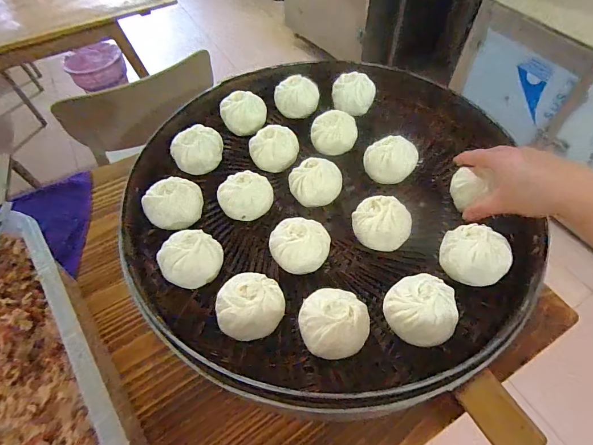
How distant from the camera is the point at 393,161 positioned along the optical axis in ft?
1.399

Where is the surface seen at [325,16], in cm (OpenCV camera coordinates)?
(18.6, -131.9, 215.6)

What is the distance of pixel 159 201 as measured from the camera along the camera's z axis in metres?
0.392

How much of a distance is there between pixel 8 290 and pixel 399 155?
18.41 inches

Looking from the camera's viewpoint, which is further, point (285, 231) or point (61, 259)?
point (61, 259)

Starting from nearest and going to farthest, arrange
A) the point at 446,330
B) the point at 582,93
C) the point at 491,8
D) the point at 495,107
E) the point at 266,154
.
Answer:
the point at 446,330, the point at 266,154, the point at 582,93, the point at 491,8, the point at 495,107

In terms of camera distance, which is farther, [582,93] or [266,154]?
[582,93]

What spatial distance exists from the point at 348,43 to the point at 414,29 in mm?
651

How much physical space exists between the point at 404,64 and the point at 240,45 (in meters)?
1.085

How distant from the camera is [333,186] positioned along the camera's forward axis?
0.429 m

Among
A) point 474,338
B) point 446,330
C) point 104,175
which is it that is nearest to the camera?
point 446,330

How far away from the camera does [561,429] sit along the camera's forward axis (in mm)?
1034

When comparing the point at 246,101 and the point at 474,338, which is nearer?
the point at 474,338

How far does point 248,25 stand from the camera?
2511 mm

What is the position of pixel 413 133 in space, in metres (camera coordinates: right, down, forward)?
(0.182, -0.137, 0.519)

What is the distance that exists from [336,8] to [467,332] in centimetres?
226.9

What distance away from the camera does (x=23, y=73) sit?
6.186ft

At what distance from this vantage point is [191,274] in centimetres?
35.3

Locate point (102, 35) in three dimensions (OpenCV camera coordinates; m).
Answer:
(-0.773, -0.745, 1.361)

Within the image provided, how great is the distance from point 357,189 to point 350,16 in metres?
2.069

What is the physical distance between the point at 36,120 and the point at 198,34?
1.155 meters

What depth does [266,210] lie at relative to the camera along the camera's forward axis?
1.397ft

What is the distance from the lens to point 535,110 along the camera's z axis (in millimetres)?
1275
